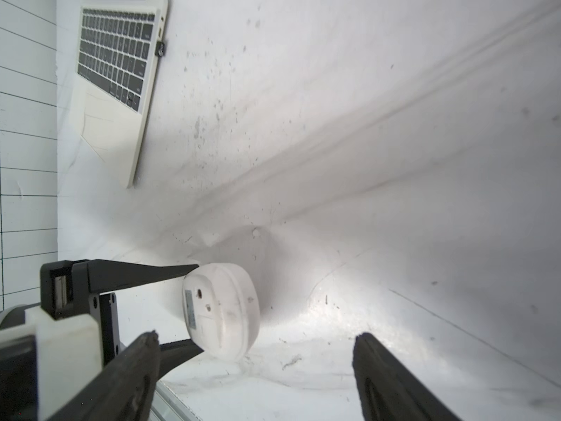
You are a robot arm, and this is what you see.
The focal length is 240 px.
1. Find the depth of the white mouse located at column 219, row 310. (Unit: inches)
5.5 in
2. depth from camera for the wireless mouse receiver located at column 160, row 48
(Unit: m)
0.254 m
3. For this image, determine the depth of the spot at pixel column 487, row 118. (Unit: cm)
11.5 cm
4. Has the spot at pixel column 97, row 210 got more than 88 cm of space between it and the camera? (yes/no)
No
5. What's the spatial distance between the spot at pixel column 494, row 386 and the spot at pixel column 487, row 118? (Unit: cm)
11.1 cm
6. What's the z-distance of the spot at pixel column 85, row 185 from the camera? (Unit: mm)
410 mm
